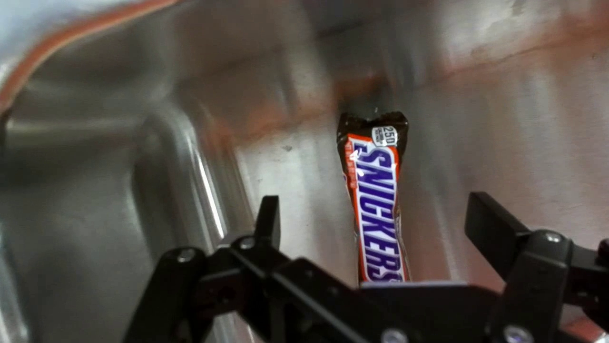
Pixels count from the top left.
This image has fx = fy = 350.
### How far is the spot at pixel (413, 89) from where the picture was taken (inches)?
~7.7 in

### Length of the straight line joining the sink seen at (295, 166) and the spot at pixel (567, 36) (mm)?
~159 mm

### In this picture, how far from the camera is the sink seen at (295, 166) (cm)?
~20.9 cm

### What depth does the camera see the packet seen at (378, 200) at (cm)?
~17.2 cm

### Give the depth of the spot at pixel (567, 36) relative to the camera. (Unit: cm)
~18.0 cm

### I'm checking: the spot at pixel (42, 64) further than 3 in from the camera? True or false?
true

